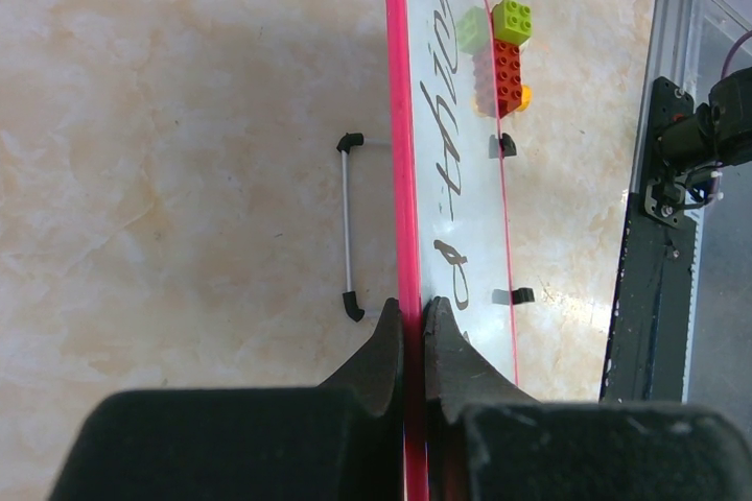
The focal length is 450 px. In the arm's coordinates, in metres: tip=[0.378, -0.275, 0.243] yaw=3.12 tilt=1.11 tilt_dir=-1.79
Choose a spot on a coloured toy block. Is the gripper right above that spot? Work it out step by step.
Coloured toy block: pixel (512, 21)
Spot straight below the gripper: (308, 328)
Error right in the picture ≈ 0.169 m
Error up in the picture ≈ 0.295 m
Picture right, in the arm's axes = (cos(yaw), sin(yaw)) = (cos(3.12), sin(3.12)) = (-1.000, 0.022)
Picture up, in the arm's axes = (-sin(yaw), cos(yaw)) = (-0.022, -1.000)
Move = error right × picture right + error up × picture up = 0.169 × (-1.000, 0.022) + 0.295 × (-0.022, -1.000) = (-0.175, -0.291) m
New position = tip + move = (0.378, -0.275) + (-0.175, -0.291) = (0.203, -0.566) m
Length of the move = √((-0.175)² + (-0.291)²) = 0.340 m
Lined up (within 0.02 m)? 0.340 ≥ 0.02, so no
